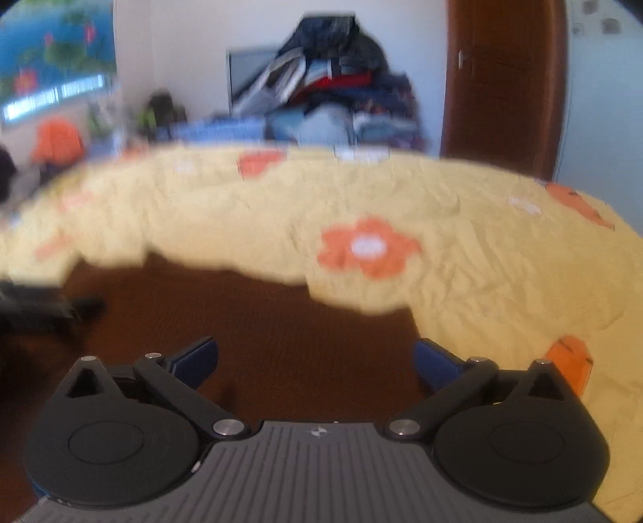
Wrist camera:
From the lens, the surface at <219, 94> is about 2.258 m away.
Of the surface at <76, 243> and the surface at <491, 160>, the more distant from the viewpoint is the surface at <491, 160>.
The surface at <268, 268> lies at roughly 0.257 m from the camera.
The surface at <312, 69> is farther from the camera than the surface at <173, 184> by 1.106 m.
